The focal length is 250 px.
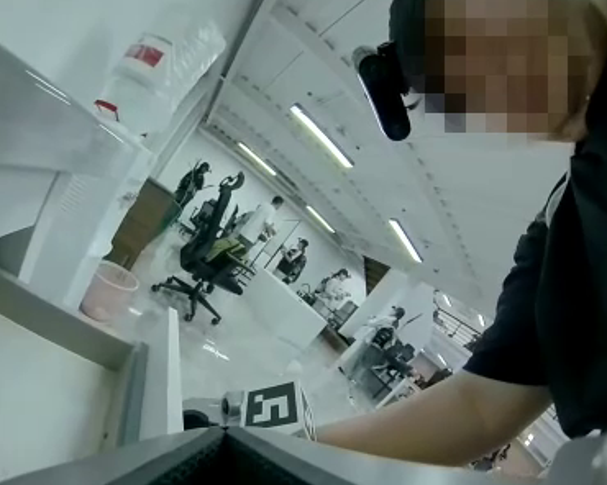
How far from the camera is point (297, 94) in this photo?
3644 millimetres

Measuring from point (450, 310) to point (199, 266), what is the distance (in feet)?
18.821

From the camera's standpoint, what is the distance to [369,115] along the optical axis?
2.918 meters

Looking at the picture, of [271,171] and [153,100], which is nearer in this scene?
[153,100]

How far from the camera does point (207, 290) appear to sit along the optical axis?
2.106m

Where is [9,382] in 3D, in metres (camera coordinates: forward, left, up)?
(0.114, 0.311, -0.135)

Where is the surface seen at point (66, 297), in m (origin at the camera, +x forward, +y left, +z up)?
(0.578, 0.791, -0.144)

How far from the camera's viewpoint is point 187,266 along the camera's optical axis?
182.8 centimetres

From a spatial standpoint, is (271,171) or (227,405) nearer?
(227,405)

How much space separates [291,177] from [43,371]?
5.869 m

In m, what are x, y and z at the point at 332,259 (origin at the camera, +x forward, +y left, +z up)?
(6.097, -0.683, -0.396)

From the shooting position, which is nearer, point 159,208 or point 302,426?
point 302,426

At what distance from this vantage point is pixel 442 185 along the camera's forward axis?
11.331 ft

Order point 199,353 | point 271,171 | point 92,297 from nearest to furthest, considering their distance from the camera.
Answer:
point 92,297, point 199,353, point 271,171

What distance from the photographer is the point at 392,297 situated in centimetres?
587.4

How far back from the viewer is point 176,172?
5.012 metres

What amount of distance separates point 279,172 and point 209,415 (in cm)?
590.6

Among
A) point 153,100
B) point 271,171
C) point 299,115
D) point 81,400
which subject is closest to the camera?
point 81,400

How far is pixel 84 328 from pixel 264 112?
15.813ft

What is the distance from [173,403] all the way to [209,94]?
17.656ft

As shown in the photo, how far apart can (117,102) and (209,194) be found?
16.974ft

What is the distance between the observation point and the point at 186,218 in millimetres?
5292

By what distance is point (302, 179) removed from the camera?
5917 mm
